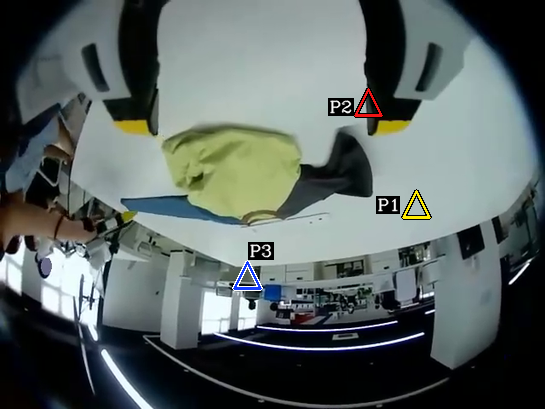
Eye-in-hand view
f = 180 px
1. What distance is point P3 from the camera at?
approximately 137.6 in
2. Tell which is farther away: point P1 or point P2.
point P1
